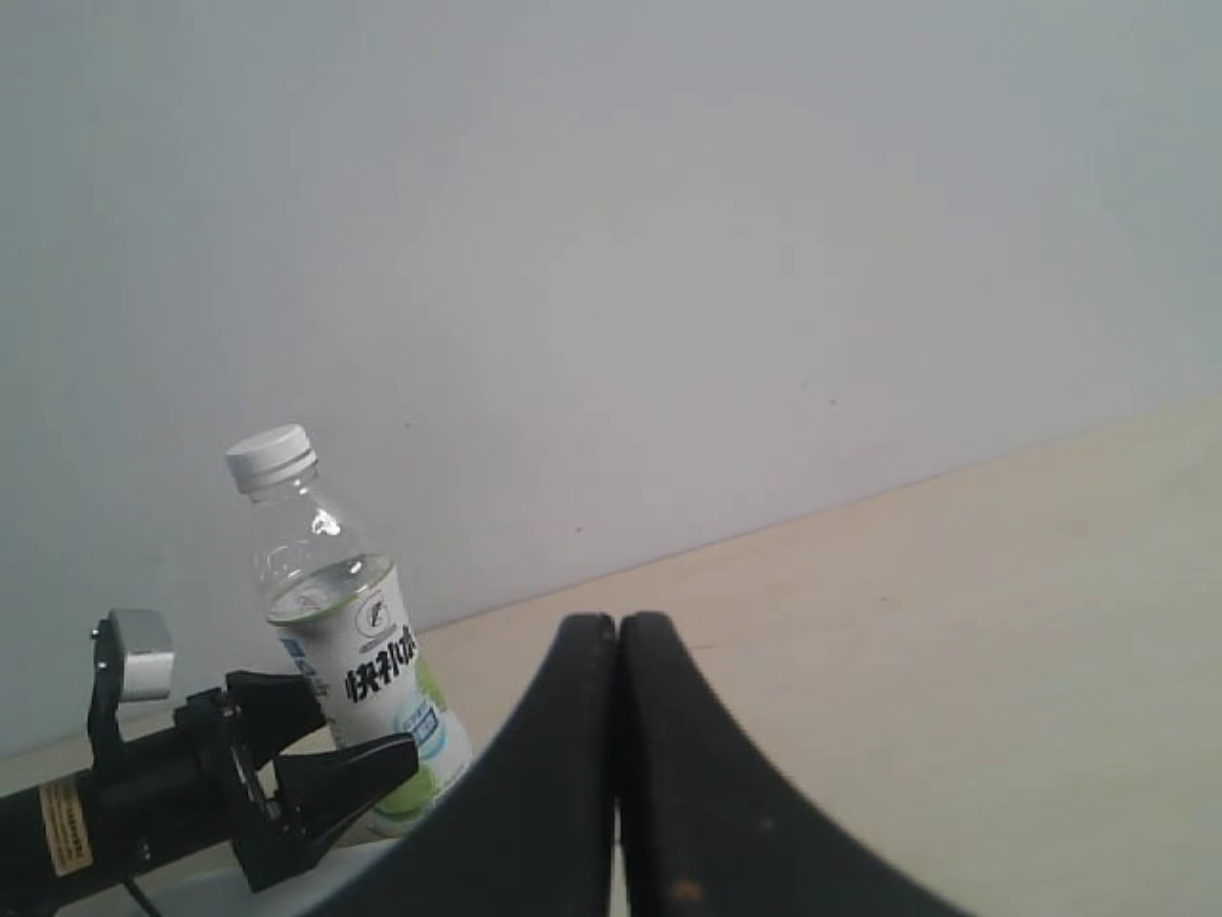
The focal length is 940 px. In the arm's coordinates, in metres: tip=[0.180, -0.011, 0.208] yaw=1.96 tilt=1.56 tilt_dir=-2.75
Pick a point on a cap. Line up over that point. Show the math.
Cap: pixel (266, 461)
Where the gripper would land: below the image
Offset right in the image ≈ -0.184 m
Offset up in the image ≈ 0.312 m
Image right, in the arm's axes = (cos(yaw), sin(yaw)) = (cos(1.96), sin(1.96)) = (-0.379, 0.925)
Image up, in the arm's axes = (-sin(yaw), cos(yaw)) = (-0.925, -0.379)
Move = offset right × image right + offset up × image up = -0.184 × (-0.379, 0.925) + 0.312 × (-0.925, -0.379) = (-0.219, -0.288) m
Target = tip + move = (0.180, -0.011) + (-0.219, -0.288) = (-0.039, -0.299) m
Length of the move = √((-0.219)² + (-0.288)²) = 0.362 m
Lined up before moving (within 0.02 m)? 0.362 ≥ 0.02, so no
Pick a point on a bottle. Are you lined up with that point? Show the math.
Bottle: pixel (361, 690)
Where the gripper would land: below the image
Offset right in the image ≈ -0.186 m
Offset up in the image ≈ 0.294 m
Image right, in the arm's axes = (cos(yaw), sin(yaw)) = (cos(1.96), sin(1.96)) = (-0.379, 0.925)
Image up, in the arm's axes = (-sin(yaw), cos(yaw)) = (-0.925, -0.379)
Move = offset right × image right + offset up × image up = -0.186 × (-0.379, 0.925) + 0.294 × (-0.925, -0.379) = (-0.201, -0.283) m
Target = tip + move = (0.180, -0.011) + (-0.201, -0.283) = (-0.021, -0.294) m
Length of the move = √((-0.201)² + (-0.283)²) = 0.347 m
Lined up (within 0.02 m)? 0.347 ≥ 0.02, so no
